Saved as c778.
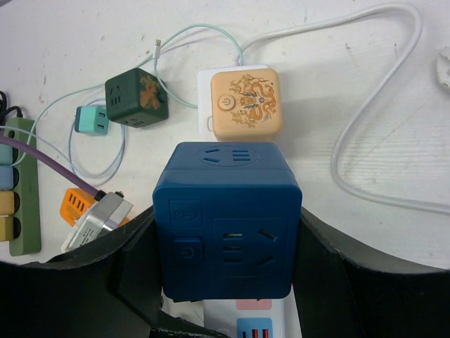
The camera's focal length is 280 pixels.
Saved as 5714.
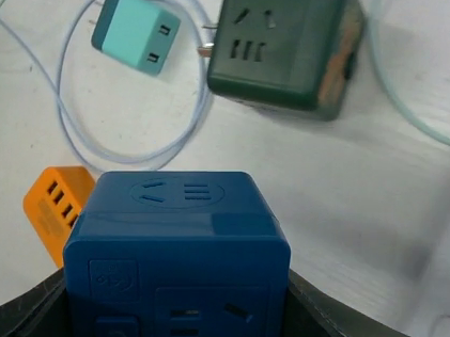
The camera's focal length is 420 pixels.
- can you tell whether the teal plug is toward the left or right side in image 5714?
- left
